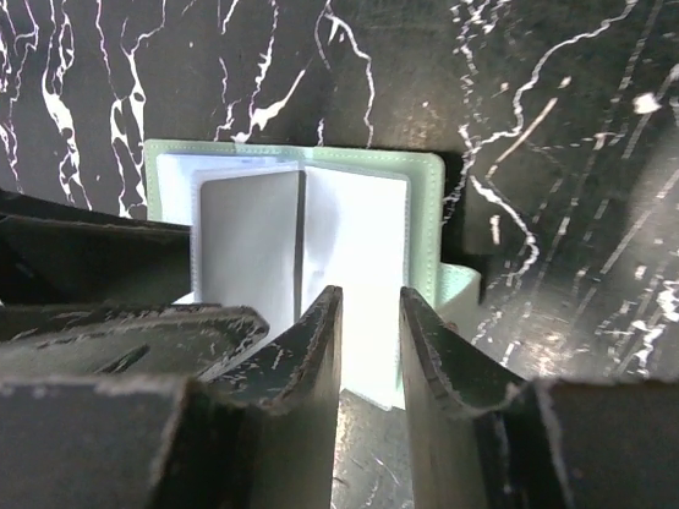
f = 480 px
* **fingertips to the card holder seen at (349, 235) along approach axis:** 5 centimeters
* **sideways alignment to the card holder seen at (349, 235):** 1 centimeter left
